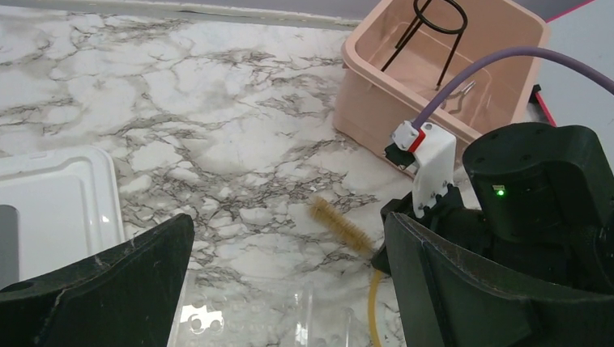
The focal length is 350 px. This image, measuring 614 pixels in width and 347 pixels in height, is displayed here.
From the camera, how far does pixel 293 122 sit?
1.647 feet

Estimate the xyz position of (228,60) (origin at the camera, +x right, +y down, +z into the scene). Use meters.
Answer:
(-0.119, -0.171, 0.531)

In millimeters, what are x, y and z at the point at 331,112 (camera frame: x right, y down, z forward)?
(37, -91, 525)

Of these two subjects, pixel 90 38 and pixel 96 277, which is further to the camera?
pixel 90 38

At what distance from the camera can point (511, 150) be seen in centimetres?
21.7

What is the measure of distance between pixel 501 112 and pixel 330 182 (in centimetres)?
23.5

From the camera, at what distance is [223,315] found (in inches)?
14.39

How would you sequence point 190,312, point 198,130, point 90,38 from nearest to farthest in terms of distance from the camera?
point 190,312 < point 198,130 < point 90,38

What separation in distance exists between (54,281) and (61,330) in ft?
0.054

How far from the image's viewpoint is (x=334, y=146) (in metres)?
0.498

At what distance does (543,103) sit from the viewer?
60.5 cm

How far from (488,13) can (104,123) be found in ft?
1.838

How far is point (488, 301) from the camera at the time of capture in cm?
6.9

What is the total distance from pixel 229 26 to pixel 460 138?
1.313ft

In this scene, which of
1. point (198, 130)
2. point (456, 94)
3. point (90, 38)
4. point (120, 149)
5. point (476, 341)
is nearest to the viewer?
point (476, 341)

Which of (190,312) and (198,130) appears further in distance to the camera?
(198,130)

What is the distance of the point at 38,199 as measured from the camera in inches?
14.46

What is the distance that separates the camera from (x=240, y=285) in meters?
0.383

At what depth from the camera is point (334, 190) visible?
1.526ft

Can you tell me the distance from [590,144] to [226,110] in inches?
15.96

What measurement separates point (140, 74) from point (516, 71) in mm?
526

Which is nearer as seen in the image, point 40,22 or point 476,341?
point 476,341

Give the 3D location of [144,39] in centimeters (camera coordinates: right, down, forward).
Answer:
(-23.9, -19.8, 51.5)
